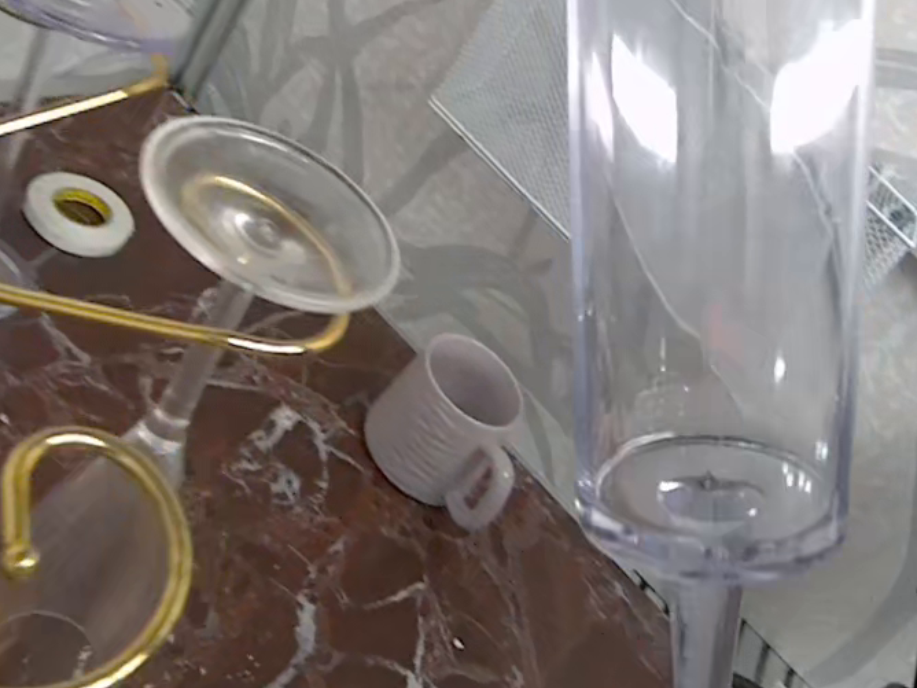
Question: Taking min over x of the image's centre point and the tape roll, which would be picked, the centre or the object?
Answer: The object

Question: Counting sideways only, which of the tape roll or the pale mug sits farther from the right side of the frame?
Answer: The tape roll

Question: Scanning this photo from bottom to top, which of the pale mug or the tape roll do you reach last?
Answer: The tape roll

